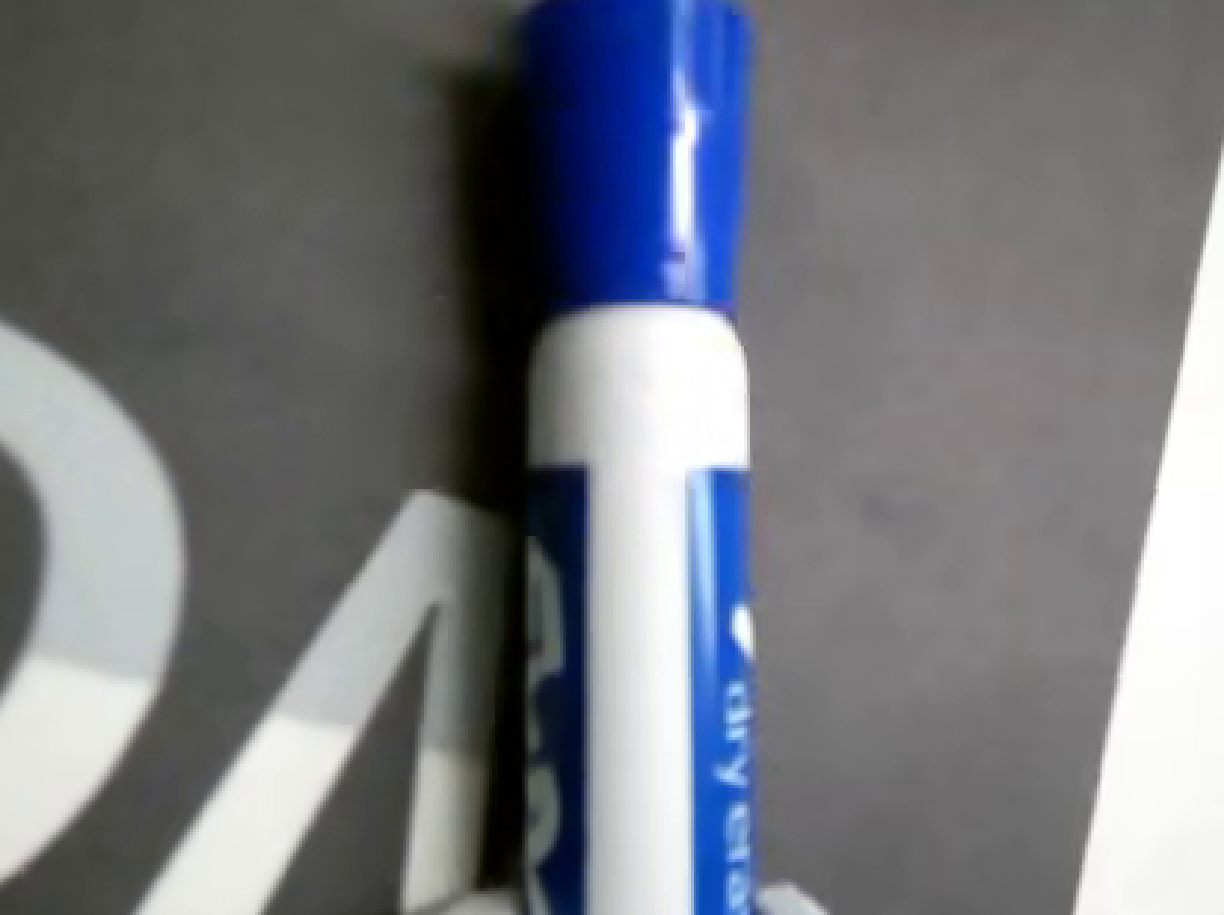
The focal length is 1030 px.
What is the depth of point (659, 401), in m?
0.07
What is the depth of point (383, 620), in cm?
7.3
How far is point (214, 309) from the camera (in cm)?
6.7
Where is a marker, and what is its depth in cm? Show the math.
Position in the image: (641, 818)
Edges: (529, 547), (745, 547)
Span in pixels = 745 - 529 = 216 px
Real span ~ 1.5 cm
Distance from the camera = focal length * real span / span in pixels = 1030 * 1.5 / 216 = 7.2 cm
